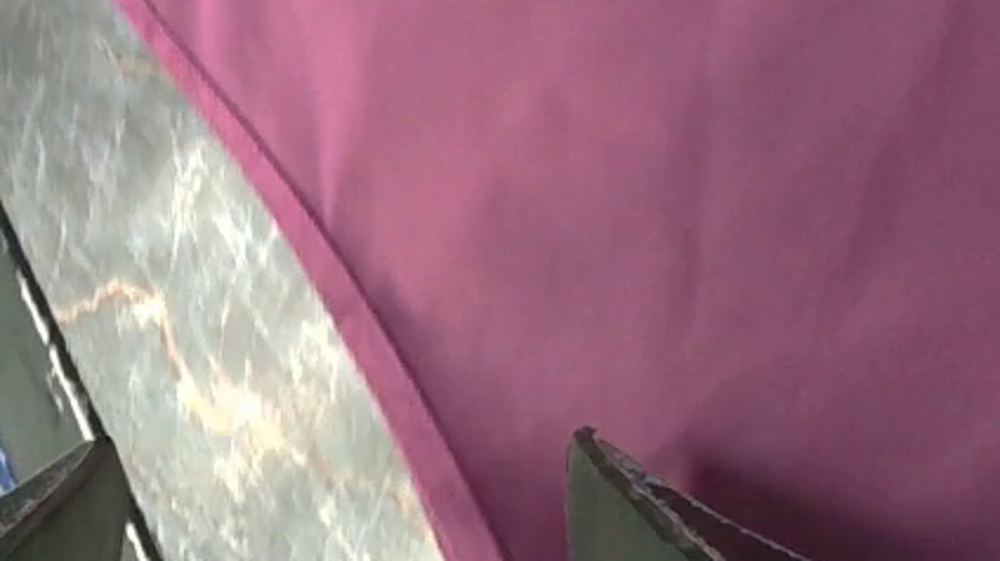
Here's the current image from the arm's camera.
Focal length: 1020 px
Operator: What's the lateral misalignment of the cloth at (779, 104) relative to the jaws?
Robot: Right 6 cm
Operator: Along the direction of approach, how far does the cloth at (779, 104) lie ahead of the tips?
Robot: Around 3 cm
